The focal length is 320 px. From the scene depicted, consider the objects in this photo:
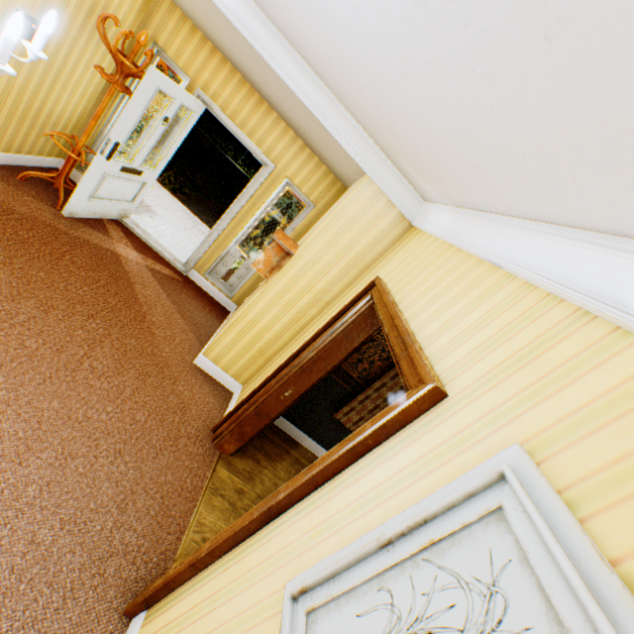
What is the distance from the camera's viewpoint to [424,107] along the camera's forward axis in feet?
4.83

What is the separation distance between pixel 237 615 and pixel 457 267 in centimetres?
208

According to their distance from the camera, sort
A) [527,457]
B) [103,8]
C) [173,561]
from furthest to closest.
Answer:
[103,8], [173,561], [527,457]

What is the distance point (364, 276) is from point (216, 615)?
9.17 feet

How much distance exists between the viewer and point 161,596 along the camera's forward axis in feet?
6.25

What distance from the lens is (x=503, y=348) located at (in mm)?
1241

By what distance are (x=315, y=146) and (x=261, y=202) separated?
1.17 m

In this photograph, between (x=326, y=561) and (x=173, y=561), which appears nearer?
(x=326, y=561)

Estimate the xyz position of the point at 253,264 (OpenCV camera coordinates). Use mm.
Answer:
(-755, -615, 3748)

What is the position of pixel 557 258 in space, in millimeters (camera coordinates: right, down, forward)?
(958, -235, 1265)

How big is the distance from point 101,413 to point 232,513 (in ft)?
4.90

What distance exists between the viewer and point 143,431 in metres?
2.91

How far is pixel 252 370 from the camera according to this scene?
13.3ft

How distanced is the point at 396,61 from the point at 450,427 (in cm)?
151

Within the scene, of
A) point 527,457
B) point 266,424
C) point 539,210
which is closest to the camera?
point 527,457

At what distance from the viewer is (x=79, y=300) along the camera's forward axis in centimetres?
339

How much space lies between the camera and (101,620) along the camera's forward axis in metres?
1.90

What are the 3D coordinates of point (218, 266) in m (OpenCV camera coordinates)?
(-1.67, -0.85, 5.39)

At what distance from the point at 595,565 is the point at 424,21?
58.3 inches

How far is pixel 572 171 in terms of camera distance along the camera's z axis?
0.97m

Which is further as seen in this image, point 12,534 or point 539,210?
point 12,534

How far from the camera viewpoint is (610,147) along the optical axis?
0.78 meters

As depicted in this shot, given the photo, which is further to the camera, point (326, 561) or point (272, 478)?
point (272, 478)
